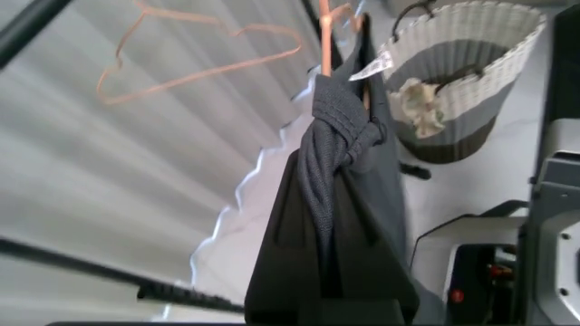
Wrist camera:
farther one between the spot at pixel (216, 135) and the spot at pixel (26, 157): The spot at pixel (216, 135).
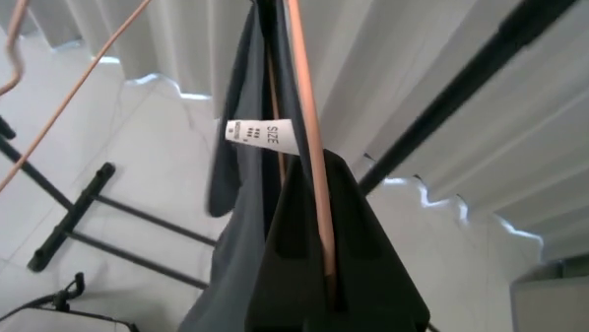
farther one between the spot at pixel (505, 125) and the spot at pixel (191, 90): The spot at pixel (191, 90).
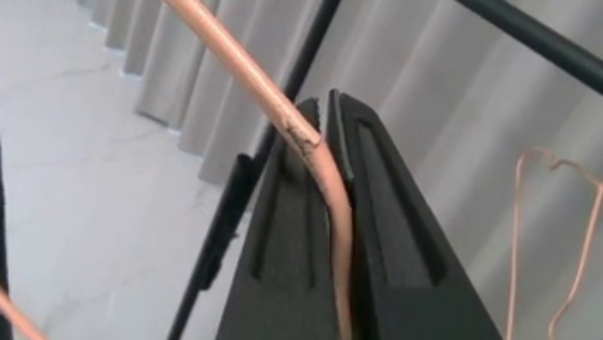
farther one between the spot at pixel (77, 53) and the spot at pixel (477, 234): The spot at pixel (77, 53).
